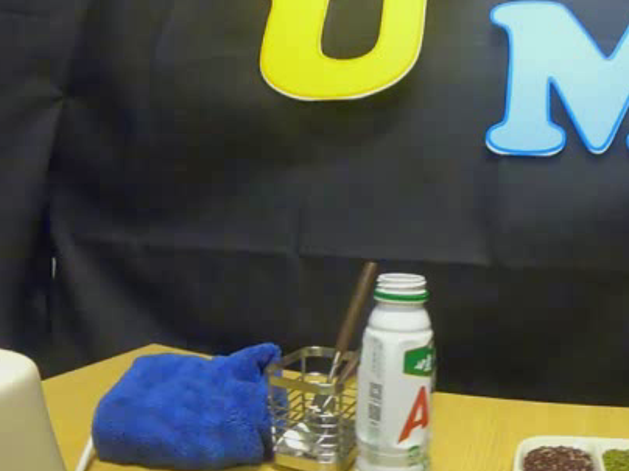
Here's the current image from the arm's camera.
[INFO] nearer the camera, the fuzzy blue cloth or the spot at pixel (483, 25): The fuzzy blue cloth.
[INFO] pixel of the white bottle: (397, 387)
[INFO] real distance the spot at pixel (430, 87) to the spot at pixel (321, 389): 56.7 centimetres.
